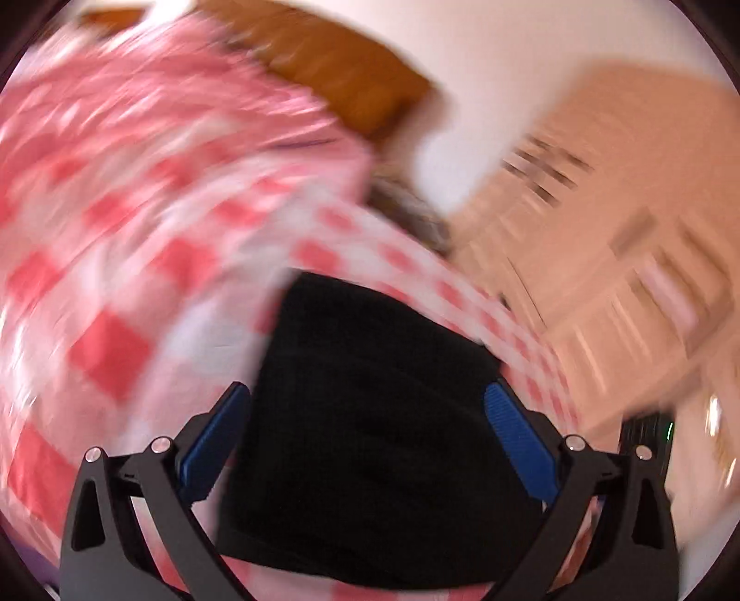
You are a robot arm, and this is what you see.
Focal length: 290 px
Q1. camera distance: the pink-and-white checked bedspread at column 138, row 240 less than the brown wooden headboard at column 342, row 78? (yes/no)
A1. Yes

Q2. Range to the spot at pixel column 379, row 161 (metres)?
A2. The spot at pixel column 379, row 161 sits about 1.613m away.

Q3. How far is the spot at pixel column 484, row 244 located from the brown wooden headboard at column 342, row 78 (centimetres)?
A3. About 119.5cm, straight-line.

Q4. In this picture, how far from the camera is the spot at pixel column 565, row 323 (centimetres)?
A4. Roughly 73.3cm from the viewpoint.

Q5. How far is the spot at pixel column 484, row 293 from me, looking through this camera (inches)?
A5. It's about 23.8in away.

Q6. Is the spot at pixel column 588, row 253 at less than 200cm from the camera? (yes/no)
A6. Yes

